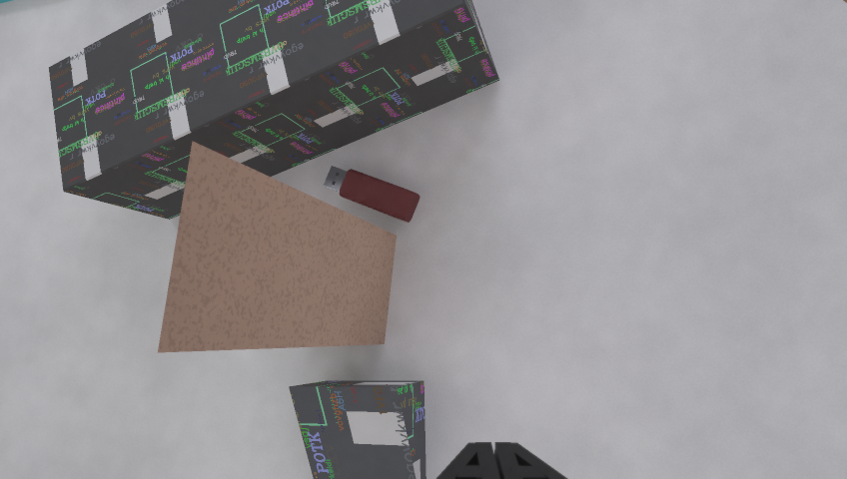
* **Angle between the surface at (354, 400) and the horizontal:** 28°
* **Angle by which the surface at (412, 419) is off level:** 90°
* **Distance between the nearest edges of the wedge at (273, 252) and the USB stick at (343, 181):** 8 mm
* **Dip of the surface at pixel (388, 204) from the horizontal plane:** 1°
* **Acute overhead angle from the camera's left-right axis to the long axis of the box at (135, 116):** 16°
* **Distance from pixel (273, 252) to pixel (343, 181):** 119 mm
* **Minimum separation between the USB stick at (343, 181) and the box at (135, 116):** 11 mm
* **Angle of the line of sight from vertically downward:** 21°
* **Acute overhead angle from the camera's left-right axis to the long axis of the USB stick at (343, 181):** 24°
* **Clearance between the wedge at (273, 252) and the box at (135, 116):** 42 mm
